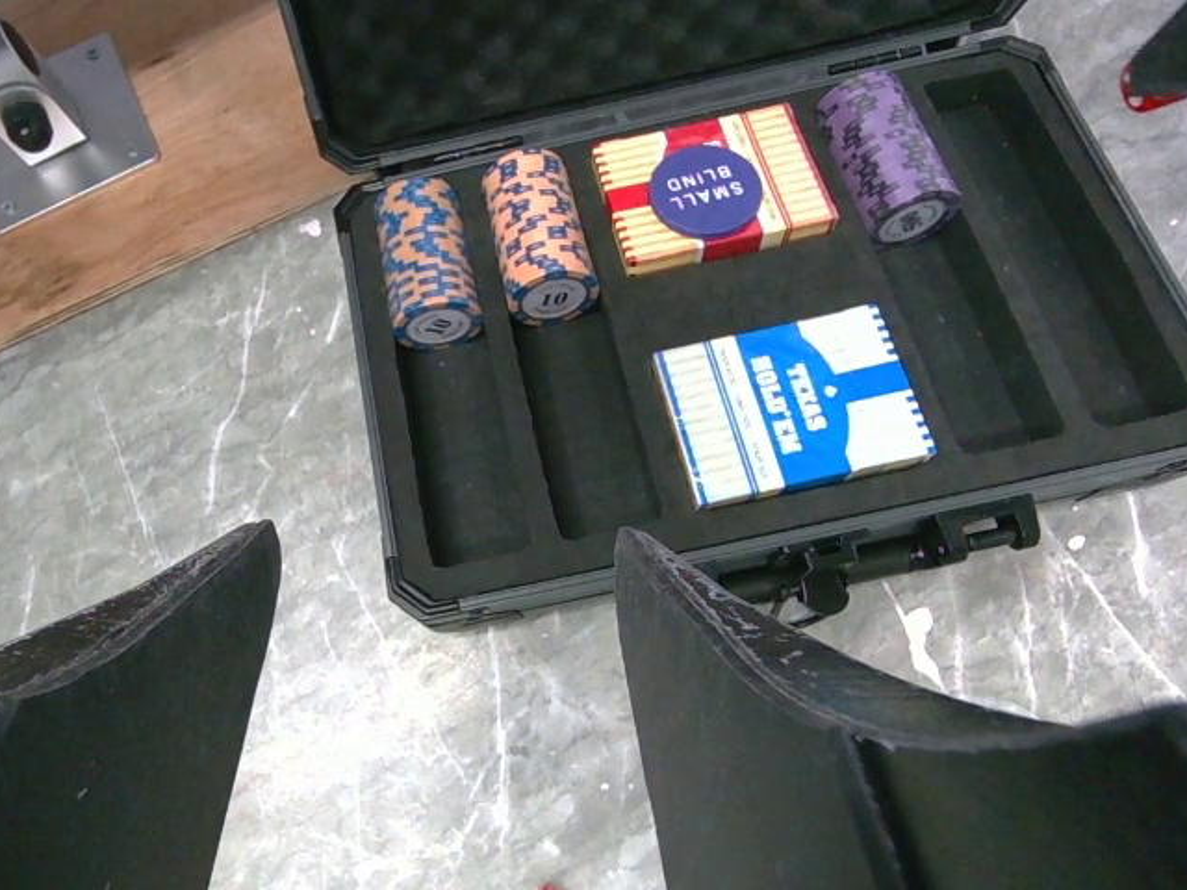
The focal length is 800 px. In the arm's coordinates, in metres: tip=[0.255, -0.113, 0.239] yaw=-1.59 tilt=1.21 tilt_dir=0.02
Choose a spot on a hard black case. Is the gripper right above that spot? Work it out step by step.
Hard black case: pixel (1082, 394)
Where the gripper would land: (507, 647)
Gap right in the picture ≈ 0.241 m
Gap up in the picture ≈ 0.098 m
Picture right, in the arm's axes = (cos(yaw), sin(yaw)) = (cos(-1.59), sin(-1.59)) = (-0.019, -1.000)
Picture up, in the arm's axes = (-sin(yaw), cos(yaw)) = (1.000, -0.019)
Move = gap right × picture right + gap up × picture up = 0.241 × (-0.019, -1.000) + 0.098 × (1.000, -0.019) = (0.093, -0.243) m
New position = tip + move = (0.255, -0.113) + (0.093, -0.243) = (0.348, -0.356) m
Length of the move = √(0.093² + (-0.243)²) = 0.260 m
Lined up (within 0.02 m)? 0.260 ≥ 0.02, so no
